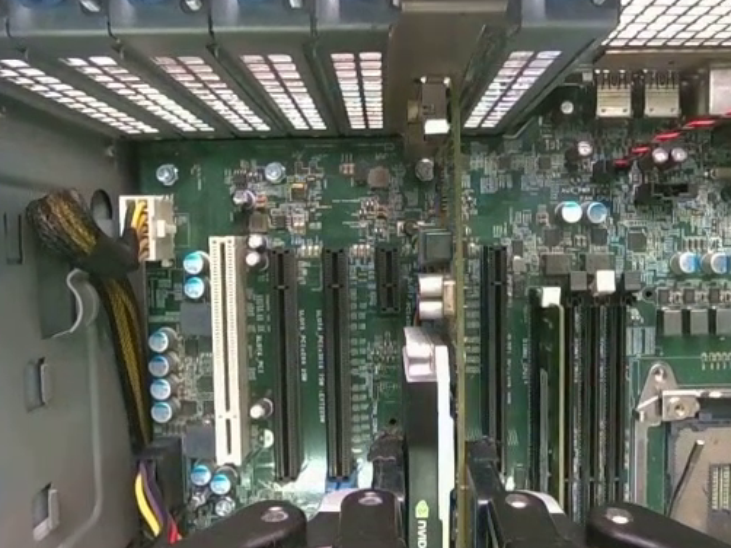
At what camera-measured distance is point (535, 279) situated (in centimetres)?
22.3

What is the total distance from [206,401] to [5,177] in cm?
11.0

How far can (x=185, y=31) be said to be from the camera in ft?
0.385

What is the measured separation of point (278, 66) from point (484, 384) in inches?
5.63

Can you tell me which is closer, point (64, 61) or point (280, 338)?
point (64, 61)

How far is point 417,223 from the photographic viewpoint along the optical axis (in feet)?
0.734

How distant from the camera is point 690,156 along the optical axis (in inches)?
8.58

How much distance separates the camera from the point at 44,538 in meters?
0.174

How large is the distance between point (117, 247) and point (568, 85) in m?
0.159

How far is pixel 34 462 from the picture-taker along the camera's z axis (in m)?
0.171

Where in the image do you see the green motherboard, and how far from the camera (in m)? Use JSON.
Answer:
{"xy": [692, 212], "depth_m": 0.219}

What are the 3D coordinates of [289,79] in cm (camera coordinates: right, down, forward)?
(-2.0, -5.0, 14.9)

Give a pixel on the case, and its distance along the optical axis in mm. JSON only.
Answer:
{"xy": [430, 8], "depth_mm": 113}

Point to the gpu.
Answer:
(433, 359)

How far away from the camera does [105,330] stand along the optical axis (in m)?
0.212

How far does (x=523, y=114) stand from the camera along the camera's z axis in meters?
0.191

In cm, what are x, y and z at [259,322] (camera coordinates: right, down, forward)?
(-4.1, 1.9, 22.8)

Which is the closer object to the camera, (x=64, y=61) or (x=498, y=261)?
(x=64, y=61)

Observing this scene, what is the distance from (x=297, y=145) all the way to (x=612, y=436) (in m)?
0.169
